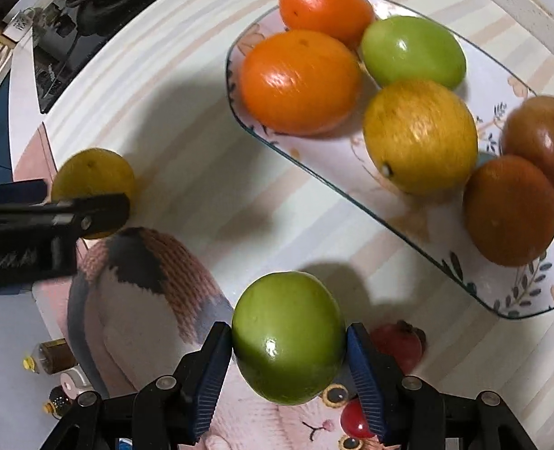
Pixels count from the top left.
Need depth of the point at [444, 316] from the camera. roughly 13.6 cm
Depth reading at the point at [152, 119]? roughly 19.7 cm
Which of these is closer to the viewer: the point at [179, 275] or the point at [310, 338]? the point at [310, 338]
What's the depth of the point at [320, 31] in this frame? roughly 13.1 cm
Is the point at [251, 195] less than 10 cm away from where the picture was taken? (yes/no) no
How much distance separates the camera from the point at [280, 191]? roughly 16.7 cm
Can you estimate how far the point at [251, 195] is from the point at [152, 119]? roughly 11.1 cm
